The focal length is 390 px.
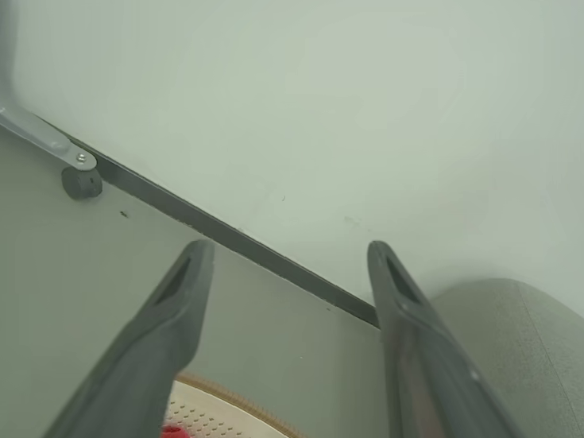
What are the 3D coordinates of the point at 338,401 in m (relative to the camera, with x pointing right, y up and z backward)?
(0.086, -0.333, -0.684)

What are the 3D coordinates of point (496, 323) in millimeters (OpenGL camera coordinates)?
(336, -172, -624)

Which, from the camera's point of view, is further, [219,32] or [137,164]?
[137,164]

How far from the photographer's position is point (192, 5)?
527 millimetres

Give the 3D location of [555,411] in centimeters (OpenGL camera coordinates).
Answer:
(34.7, -25.3, -48.7)

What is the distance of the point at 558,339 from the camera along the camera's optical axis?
0.577 m

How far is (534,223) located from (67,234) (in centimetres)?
77.3

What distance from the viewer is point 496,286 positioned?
27.10 inches

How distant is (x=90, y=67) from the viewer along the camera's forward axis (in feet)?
1.926

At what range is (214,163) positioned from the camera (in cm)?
66.6

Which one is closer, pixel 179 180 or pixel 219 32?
pixel 219 32

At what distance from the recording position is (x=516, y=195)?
0.641 metres

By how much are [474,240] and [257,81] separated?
1.547 feet

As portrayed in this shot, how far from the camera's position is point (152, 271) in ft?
2.089

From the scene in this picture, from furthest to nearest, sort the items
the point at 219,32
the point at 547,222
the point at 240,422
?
the point at 547,222
the point at 219,32
the point at 240,422

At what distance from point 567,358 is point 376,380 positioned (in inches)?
13.55

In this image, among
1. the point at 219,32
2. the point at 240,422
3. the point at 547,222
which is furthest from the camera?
the point at 547,222

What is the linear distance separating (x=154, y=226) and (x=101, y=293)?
17.5 centimetres

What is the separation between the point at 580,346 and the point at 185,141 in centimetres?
70.8

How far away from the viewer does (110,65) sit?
0.583 m

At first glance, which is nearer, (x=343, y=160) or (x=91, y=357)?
(x=91, y=357)

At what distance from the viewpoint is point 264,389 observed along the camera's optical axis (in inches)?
24.12

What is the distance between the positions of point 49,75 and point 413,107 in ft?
1.841
